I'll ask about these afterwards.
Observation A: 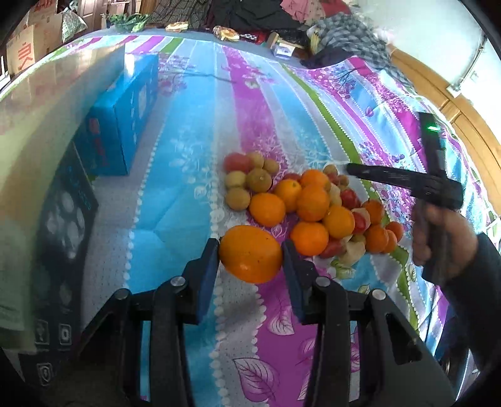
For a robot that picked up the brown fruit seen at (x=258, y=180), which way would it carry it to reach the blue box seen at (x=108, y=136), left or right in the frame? left
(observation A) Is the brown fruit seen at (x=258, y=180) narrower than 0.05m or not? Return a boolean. true
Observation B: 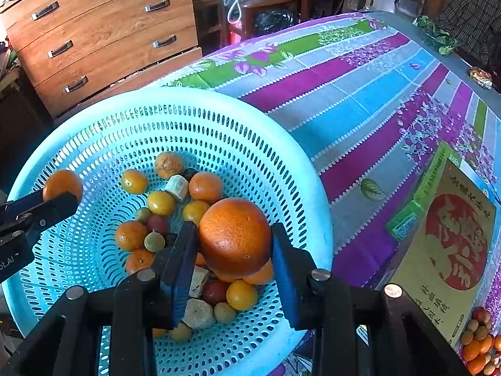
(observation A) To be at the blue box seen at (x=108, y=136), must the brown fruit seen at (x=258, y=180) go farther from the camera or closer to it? closer
